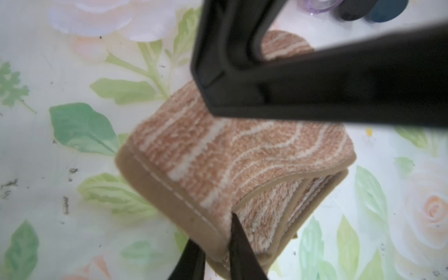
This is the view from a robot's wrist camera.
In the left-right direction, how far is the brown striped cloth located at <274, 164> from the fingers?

Right by 3.0 cm

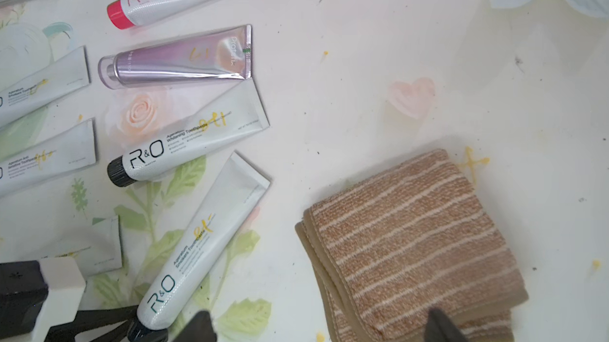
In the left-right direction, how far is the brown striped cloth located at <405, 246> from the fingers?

Right by 6.1 cm

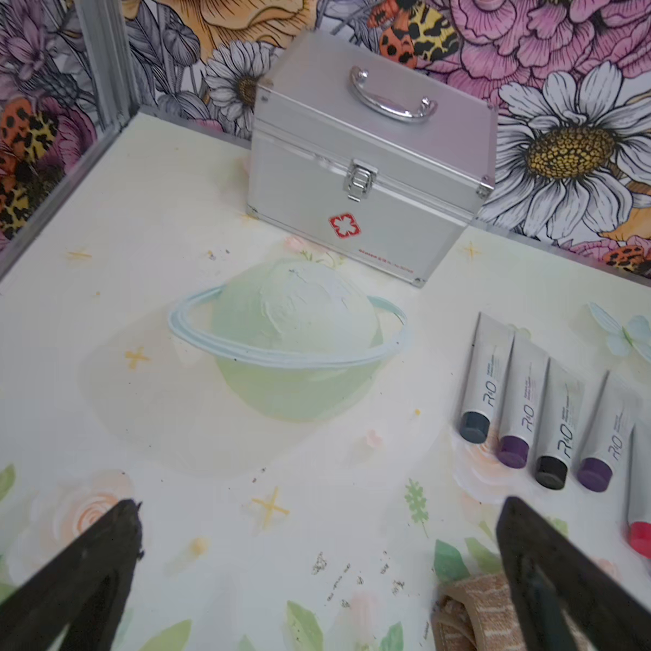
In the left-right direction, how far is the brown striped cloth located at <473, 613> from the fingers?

Right by 11.2 cm

